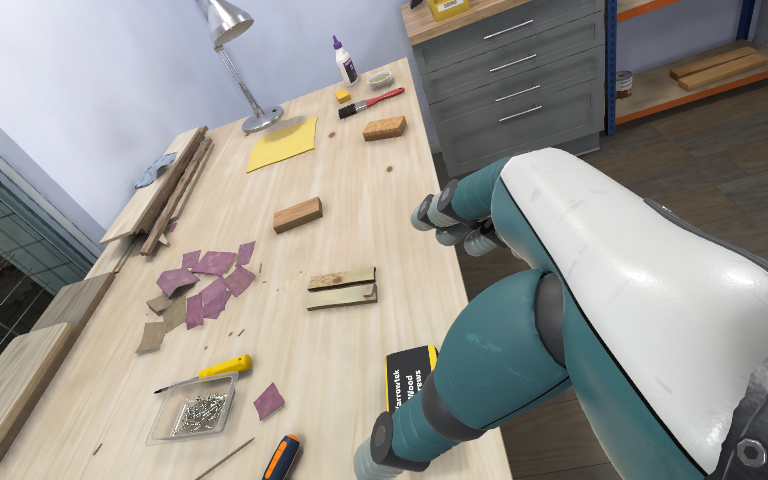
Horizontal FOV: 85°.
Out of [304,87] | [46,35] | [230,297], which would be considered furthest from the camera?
[304,87]

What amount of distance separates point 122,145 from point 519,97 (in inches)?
65.16

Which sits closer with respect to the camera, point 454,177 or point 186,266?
point 186,266

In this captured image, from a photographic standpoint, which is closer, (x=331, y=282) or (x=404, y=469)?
(x=404, y=469)

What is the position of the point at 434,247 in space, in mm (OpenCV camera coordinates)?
(92, 14, 762)

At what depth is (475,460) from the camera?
0.482 metres

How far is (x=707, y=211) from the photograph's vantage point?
1.731 m

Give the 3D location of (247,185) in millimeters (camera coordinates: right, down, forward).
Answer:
(-396, -158, 1218)

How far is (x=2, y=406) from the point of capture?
78.1cm

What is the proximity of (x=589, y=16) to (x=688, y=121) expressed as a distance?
0.880 meters

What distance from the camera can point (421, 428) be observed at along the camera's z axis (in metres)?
0.126

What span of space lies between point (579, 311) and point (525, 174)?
2.02 inches

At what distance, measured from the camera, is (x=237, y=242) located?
1.006 metres

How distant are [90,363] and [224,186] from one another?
0.594 metres

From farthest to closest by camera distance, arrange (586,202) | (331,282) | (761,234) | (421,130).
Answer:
(761,234) > (421,130) > (331,282) > (586,202)

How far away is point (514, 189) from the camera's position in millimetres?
122

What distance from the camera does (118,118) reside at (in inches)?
55.06

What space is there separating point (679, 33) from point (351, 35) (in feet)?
6.031

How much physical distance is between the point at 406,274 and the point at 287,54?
80.26 inches

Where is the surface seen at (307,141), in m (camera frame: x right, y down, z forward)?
(-0.235, -0.303, 1.292)

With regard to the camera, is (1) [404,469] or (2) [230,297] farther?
(2) [230,297]

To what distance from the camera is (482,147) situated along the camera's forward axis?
215.3 centimetres

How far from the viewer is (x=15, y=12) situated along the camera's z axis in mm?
1137
